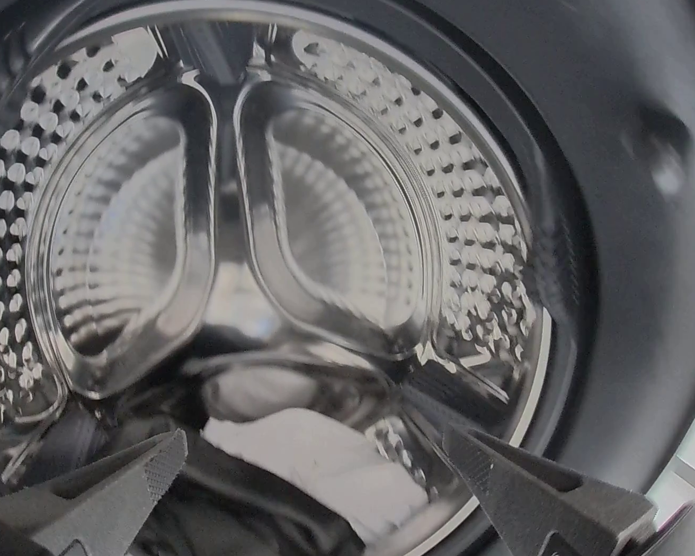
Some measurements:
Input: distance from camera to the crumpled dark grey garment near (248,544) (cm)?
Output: about 10.9 cm
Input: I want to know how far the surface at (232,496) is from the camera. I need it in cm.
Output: about 13.7 cm
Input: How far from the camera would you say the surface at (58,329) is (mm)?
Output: about 233 mm
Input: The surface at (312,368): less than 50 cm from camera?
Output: yes
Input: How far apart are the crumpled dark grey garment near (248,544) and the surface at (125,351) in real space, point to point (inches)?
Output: about 10.5 in
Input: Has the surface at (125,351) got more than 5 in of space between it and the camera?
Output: yes
